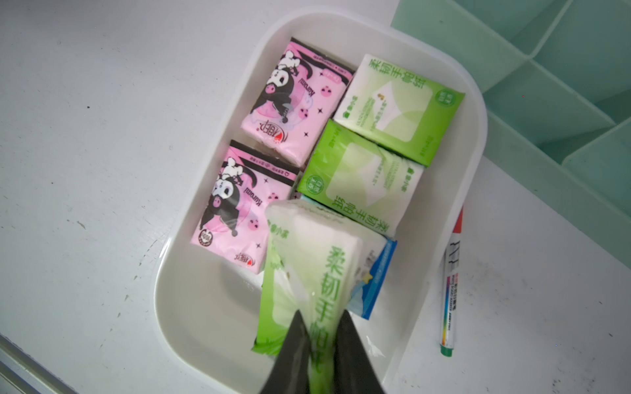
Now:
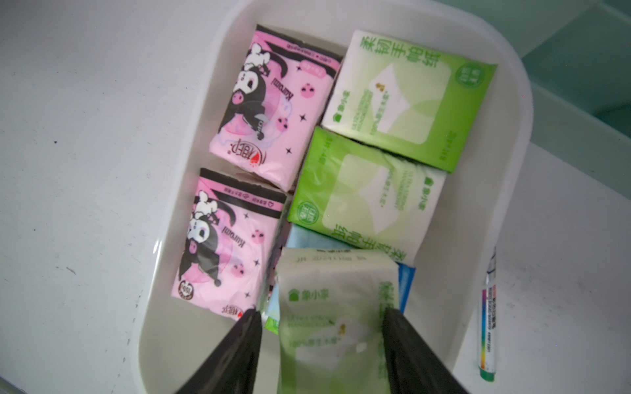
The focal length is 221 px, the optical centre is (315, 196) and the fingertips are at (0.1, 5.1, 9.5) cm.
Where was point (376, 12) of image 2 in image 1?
[383, 44]
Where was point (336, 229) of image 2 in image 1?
[336, 200]
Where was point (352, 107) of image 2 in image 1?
[358, 108]
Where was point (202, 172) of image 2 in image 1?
[232, 143]
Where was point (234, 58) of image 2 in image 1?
[271, 59]
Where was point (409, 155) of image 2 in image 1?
[398, 149]
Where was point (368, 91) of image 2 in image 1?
[371, 98]
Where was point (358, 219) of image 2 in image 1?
[354, 192]
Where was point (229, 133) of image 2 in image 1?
[260, 115]
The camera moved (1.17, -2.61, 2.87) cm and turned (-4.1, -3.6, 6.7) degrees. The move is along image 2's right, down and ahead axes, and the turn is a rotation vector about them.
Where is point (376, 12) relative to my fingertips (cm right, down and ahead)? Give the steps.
Match in image 1: (383, 44)
Lens distortion: small
Corrected for the turn = (383, 44) rotated by (4.1, 3.6, -6.7) degrees = (382, 8)
Shift in x = 382 - 376 = 6 px, too small to triangulate
Depth by eye ≈ 11.3 cm
Right of the camera ≈ 3.1 cm
Down from the camera ≈ -8.8 cm
From the fingertips = (right, down, depth) - fingertips = (3.1, -8.8, 11.3) - (0.1, 5.1, 9.5) = (3.0, -13.9, 1.8) cm
Would the fingertips close on that exact spot? no
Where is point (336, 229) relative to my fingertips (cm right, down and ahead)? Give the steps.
Match in image 1: (336, 200)
Lens distortion: small
Corrected for the turn = (336, 200) rotated by (4.1, 3.6, -6.7) degrees = (350, 181)
Shift in y = 181 - 229 = -48 px
Pixels from centre = 181 - 196 = -15 px
Depth = (focal length × move down - pixels from centre × move ahead) / shift = (221 × (-2.61) - (-15) × 2.87) / (-48) = (-576.81 - (-43.05)) / (-48) = -533.76 / (-48) = 11.1 cm
Right of the camera = (x - centre x) × depth / focal length = (336 - 315) × 11.1 / 221 = 1.1 cm
Down from the camera = (y - centre y) × depth / focal length = (229 - 196) × 11.1 / 221 = 1.7 cm
From the fingertips = (right, down, depth) - fingertips = (1.1, 1.7, 11.1) - (0.1, 5.1, 9.5) = (1.0, -3.4, 1.6) cm
Would the fingertips close on that exact spot? no
